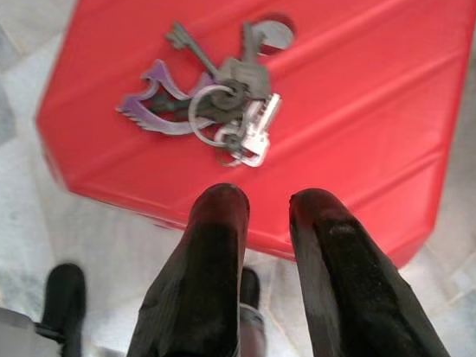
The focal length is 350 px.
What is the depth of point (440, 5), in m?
0.22
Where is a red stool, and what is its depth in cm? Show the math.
Position in the image: (369, 77)
Edges: (46, 94), (454, 121)
Size in pixels = √((454 - 46)² + (121 - 94)²) = 409 px
Actual size ≈ 25.8 cm
Depth = focal length × actual size / size in pixels = 350 × 25.8 / 409 = 22.1 cm
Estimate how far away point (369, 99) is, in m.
0.22
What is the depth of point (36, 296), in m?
0.64
